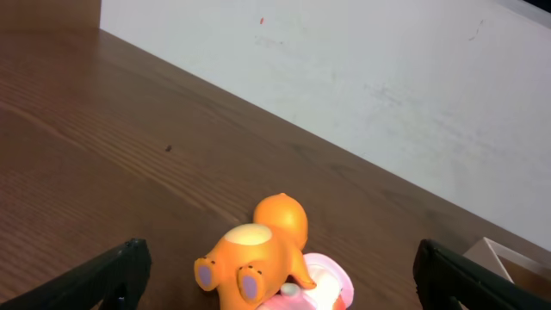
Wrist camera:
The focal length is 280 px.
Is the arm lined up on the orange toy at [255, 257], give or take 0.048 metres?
no
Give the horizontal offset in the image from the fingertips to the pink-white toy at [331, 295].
right 0.046 metres
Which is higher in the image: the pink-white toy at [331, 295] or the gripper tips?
the gripper tips
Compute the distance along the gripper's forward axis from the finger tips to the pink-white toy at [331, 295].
0.089 metres
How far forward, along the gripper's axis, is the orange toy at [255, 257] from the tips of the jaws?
0.086 metres
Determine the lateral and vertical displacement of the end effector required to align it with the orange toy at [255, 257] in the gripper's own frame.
left 0.017 metres, then down 0.091 metres
